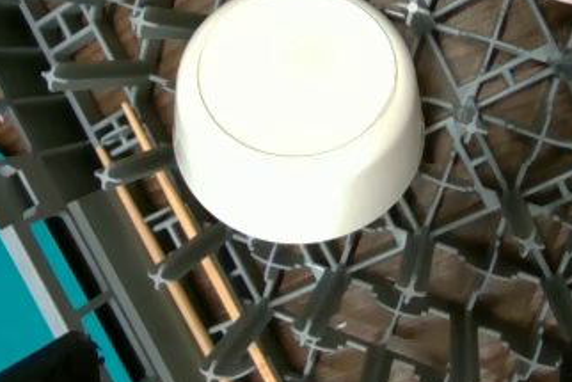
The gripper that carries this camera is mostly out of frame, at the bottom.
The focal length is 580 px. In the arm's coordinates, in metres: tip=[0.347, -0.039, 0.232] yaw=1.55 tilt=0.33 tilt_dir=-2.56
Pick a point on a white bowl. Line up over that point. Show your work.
White bowl: at (299, 114)
Where the gripper would land: (397, 183)
Offset right in the image ≈ -0.038 m
Offset up in the image ≈ 0.029 m
Image right, in the arm's axes = (cos(yaw), sin(yaw)) = (cos(1.55), sin(1.55)) = (0.021, 1.000)
Image up, in the arm's axes = (-sin(yaw), cos(yaw)) = (-1.000, 0.021)
Move = offset right × image right + offset up × image up = -0.038 × (0.021, 1.000) + 0.029 × (-1.000, 0.021) = (-0.030, -0.037) m
Target = tip + move = (0.347, -0.039) + (-0.030, -0.037) = (0.317, -0.076) m
Length of the move = √((-0.030)² + (-0.037)²) = 0.048 m
Lined up already (within 0.02 m)? 0.048 ≥ 0.02, so no
